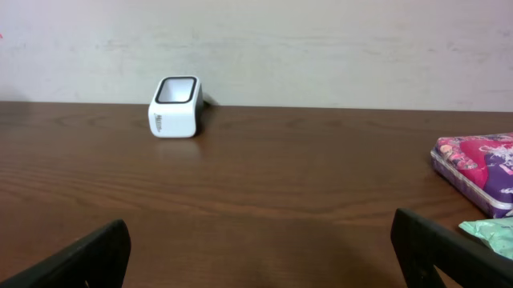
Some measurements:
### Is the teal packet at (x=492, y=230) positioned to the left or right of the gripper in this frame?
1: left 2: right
2

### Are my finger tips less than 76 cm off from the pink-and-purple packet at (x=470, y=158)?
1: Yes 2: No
1

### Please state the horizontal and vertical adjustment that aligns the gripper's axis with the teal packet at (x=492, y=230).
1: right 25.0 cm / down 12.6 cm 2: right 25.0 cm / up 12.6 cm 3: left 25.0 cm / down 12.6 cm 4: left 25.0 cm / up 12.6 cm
1

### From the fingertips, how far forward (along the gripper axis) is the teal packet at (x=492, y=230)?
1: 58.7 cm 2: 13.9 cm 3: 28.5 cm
2

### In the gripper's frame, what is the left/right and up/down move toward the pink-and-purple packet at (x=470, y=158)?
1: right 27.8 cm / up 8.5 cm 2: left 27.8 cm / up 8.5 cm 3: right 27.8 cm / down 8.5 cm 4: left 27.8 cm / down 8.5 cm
3

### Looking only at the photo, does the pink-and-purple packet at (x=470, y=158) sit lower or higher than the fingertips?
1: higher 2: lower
1

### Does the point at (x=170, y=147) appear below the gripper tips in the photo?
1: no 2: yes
1

